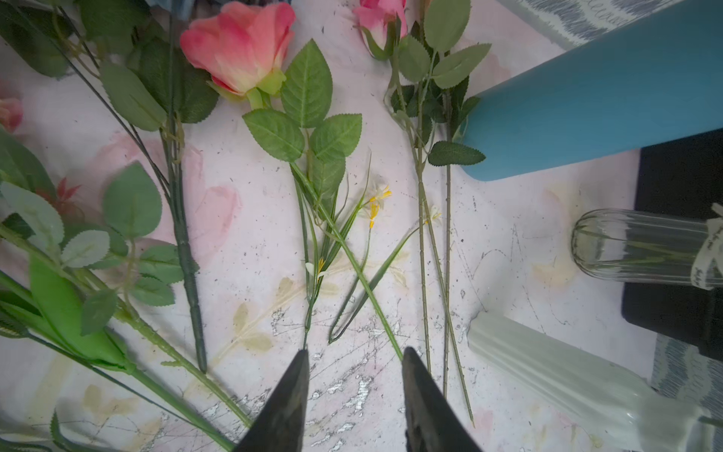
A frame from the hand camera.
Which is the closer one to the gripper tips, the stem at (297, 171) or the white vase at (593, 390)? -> stem
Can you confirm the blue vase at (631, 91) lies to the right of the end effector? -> Yes.
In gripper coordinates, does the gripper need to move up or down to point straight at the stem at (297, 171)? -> up
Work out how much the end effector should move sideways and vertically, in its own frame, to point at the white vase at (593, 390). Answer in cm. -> right by 19.3 / down by 12.0
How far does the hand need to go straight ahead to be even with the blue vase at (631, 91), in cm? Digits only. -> 11.9
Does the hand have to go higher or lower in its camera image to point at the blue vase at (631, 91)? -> up
